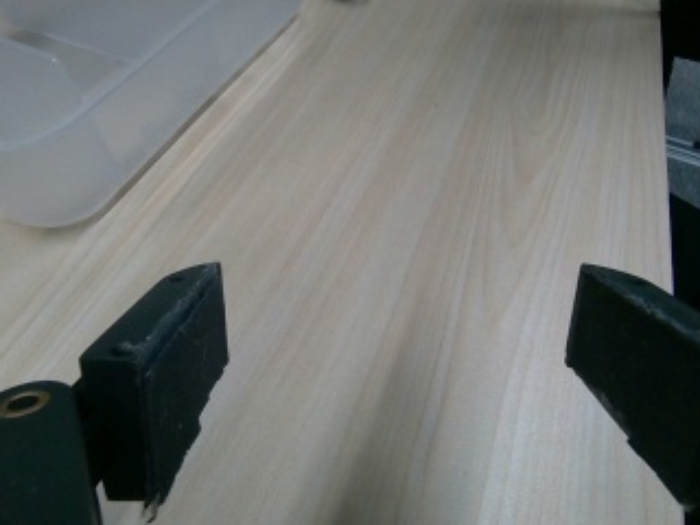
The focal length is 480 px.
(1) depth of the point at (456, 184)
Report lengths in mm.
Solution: Somewhere near 220 millimetres.
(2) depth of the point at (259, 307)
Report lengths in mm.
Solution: Somewhere near 176 millimetres.
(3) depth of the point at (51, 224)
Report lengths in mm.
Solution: Somewhere near 179 millimetres.
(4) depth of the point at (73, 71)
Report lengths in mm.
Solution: Somewhere near 245 millimetres.
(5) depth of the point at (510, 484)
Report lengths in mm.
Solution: Somewhere near 146 millimetres.
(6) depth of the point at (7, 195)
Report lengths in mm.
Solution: Somewhere near 163 millimetres.
